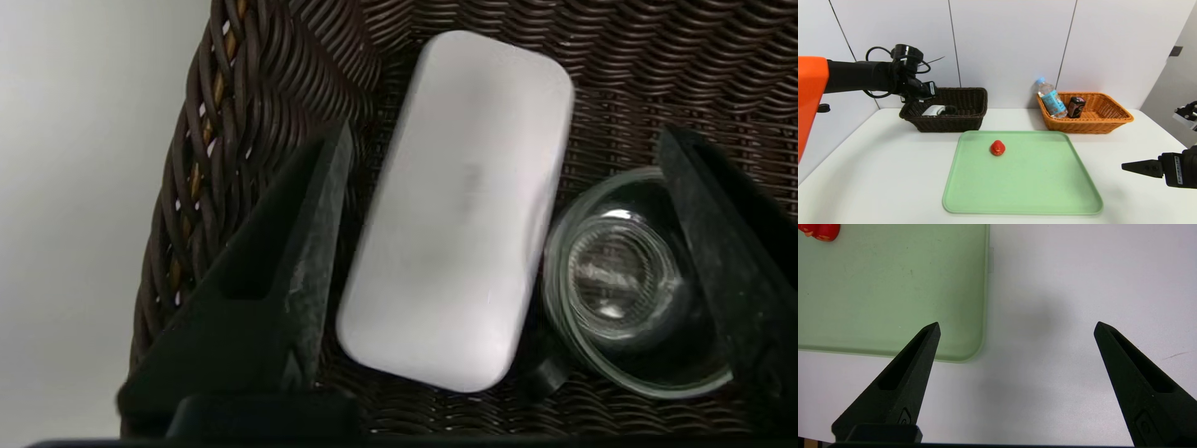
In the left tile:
Q: Determine whether the white case at 464,210 is narrower than 10cm.
A: Yes.
Q: What's the biggest dimension of the white case at 464,210?
A: The longest measurement of the white case at 464,210 is around 13.2cm.
Q: Camera-to-white case at 464,210 range?
A: Relative to the camera, the white case at 464,210 sits at a depth of 19.8cm.
